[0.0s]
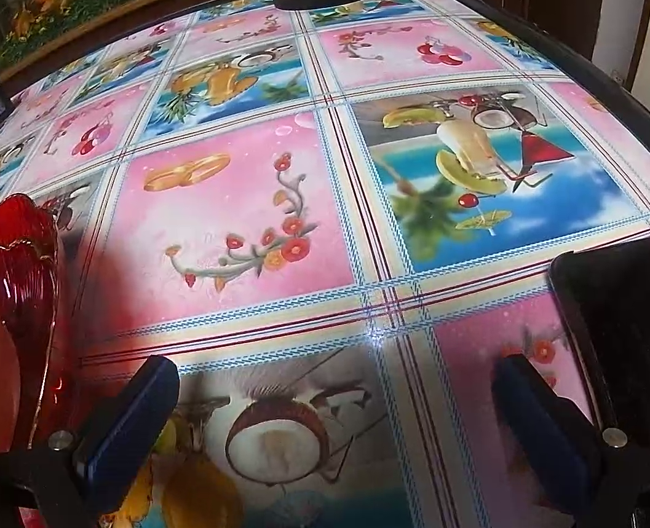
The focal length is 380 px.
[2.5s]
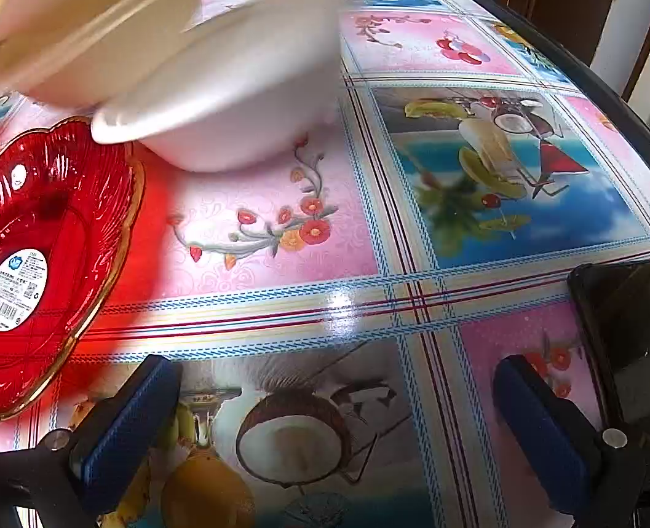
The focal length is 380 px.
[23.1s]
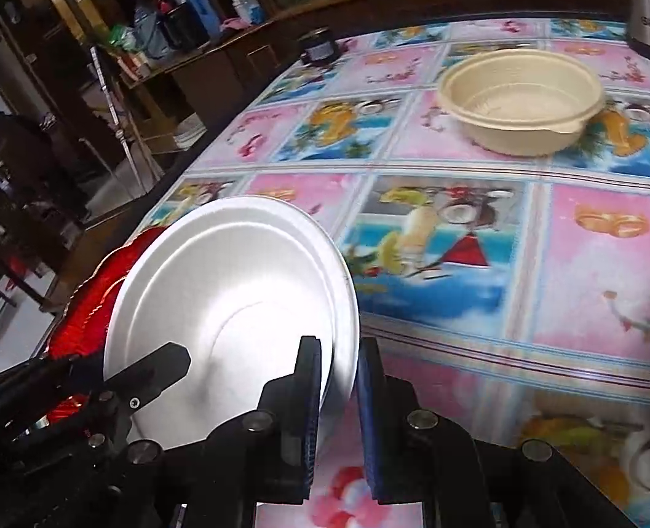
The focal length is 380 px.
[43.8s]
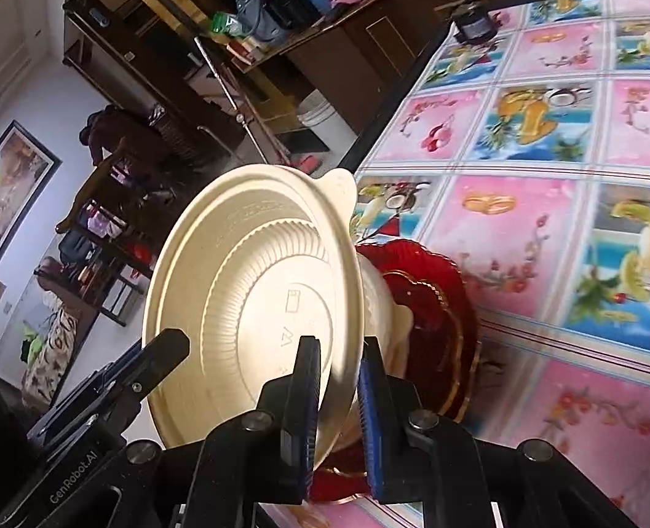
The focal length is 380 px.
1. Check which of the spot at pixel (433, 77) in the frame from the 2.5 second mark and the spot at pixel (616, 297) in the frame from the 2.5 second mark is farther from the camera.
spot at pixel (433, 77) in the frame from the 2.5 second mark
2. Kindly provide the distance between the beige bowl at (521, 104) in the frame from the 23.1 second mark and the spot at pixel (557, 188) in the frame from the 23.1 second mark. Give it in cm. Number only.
13
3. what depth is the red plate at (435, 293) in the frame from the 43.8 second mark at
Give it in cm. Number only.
26
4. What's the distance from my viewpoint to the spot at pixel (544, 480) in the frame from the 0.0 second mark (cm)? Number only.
7
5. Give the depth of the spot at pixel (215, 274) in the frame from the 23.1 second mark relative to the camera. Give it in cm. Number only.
18
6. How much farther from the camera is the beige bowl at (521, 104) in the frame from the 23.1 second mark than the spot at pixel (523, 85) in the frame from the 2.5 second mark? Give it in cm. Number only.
9
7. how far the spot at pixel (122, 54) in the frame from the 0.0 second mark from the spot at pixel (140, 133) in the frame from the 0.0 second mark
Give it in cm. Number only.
29
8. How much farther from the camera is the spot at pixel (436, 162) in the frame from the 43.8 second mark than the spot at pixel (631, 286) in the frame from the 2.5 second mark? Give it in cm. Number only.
27
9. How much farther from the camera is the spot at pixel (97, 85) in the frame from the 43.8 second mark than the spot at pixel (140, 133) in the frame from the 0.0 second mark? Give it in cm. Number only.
338
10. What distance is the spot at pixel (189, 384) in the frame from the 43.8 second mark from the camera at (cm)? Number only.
19
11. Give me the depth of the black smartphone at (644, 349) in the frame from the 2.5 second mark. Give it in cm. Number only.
10
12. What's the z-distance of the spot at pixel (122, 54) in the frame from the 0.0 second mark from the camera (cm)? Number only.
41
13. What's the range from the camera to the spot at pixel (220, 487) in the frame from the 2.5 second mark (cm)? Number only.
10
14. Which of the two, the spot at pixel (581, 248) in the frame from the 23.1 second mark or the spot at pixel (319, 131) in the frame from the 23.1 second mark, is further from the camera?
spot at pixel (319, 131) in the frame from the 23.1 second mark
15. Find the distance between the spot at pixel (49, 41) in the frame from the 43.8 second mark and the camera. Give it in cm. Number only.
311
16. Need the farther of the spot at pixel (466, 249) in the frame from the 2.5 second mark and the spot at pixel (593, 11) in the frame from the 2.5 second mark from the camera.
spot at pixel (593, 11) in the frame from the 2.5 second mark
